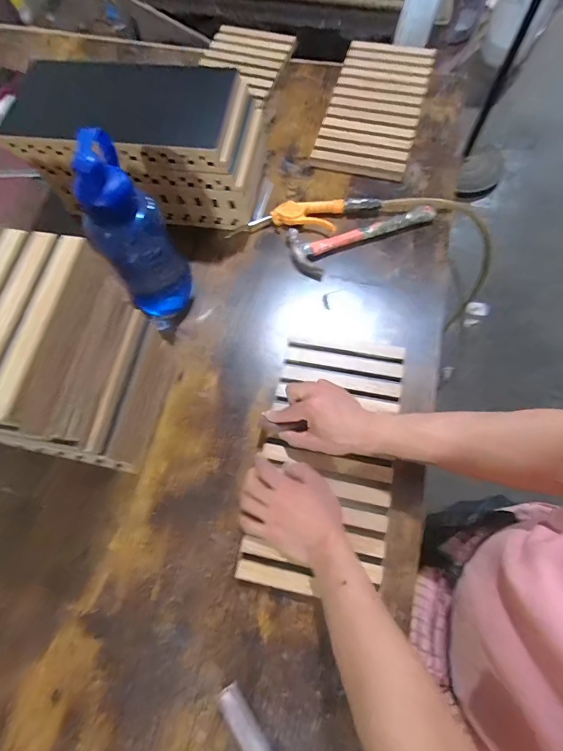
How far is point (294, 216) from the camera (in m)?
0.655
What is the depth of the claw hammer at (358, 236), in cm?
65.6
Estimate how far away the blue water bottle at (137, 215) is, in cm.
52.5
